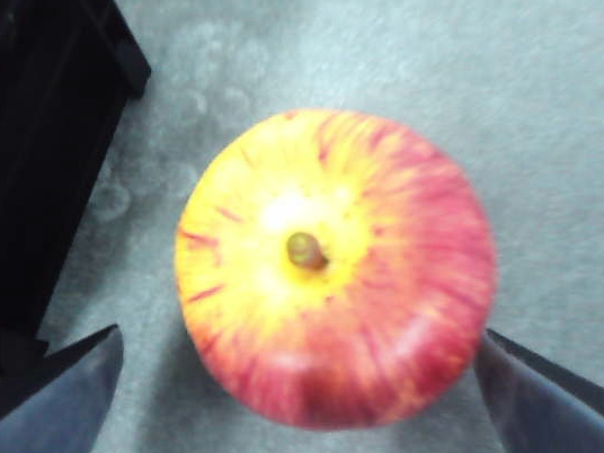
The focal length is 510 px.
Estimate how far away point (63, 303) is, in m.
0.166
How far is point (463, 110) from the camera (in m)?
0.181
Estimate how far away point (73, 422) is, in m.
0.093
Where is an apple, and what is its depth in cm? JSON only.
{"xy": [336, 267], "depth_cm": 9.9}
